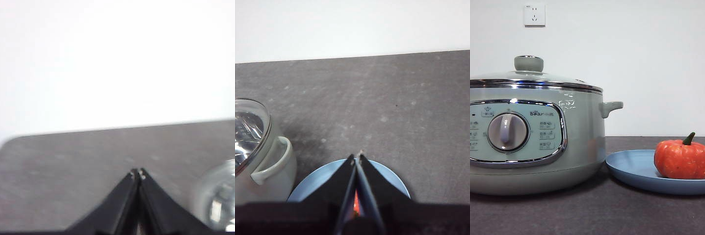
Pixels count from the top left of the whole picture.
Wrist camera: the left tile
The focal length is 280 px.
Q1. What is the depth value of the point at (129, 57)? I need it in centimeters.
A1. Maybe 79.4cm.

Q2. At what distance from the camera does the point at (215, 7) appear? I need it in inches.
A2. The point at (215, 7) sits about 29.2in away.

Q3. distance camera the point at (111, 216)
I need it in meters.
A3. 0.086m or so.

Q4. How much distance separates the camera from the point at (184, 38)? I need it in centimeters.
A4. Approximately 77.7cm.

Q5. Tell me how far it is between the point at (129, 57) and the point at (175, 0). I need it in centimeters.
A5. They're about 19.3cm apart.

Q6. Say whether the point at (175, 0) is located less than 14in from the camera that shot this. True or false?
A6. False.

